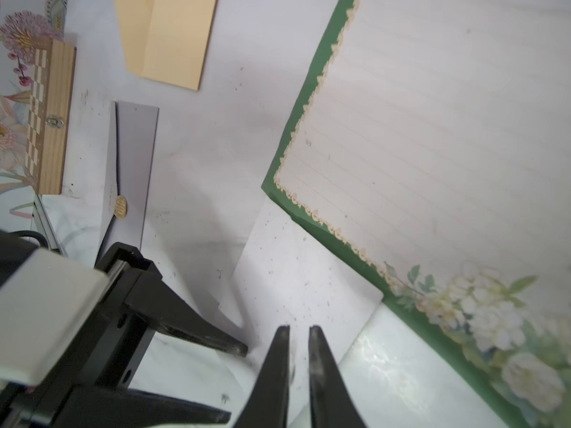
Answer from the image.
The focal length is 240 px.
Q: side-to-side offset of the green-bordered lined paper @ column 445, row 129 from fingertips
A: Right 6.4 cm.
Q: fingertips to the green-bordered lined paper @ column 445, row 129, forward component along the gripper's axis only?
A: 4.5 cm.
